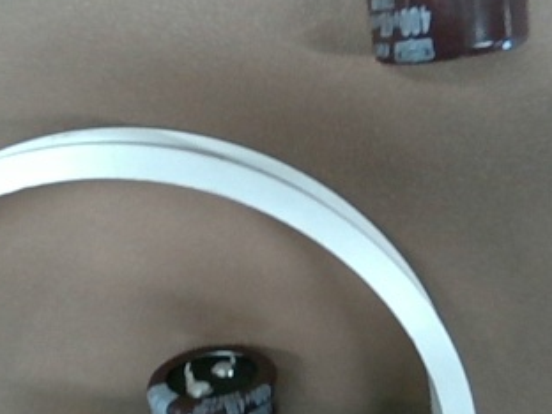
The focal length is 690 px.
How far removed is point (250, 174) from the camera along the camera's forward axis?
0.446ft

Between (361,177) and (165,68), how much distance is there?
0.051 meters

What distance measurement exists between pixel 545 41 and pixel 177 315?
10.6 centimetres

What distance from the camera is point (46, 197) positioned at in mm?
161

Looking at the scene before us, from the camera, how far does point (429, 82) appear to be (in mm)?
154

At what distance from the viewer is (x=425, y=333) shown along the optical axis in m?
0.147

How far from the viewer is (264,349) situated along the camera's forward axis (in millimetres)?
171

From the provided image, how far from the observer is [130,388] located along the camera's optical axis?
0.573 feet

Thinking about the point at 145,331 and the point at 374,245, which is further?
the point at 145,331

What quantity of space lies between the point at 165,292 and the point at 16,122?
0.173 feet

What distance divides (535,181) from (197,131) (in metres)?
0.079

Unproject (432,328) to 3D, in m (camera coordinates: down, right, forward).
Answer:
(0.026, 0.033, 0.147)

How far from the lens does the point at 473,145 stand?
157mm

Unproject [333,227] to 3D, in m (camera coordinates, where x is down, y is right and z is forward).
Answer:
(0.004, 0.012, 0.140)

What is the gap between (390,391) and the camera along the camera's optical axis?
17.5 centimetres

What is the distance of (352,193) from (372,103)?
0.021 m

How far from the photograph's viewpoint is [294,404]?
17.6 centimetres

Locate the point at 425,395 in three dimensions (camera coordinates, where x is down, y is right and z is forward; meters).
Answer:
(0.048, 0.038, 0.175)

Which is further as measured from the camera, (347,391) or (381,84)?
(347,391)

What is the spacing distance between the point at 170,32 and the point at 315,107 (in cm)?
3.6
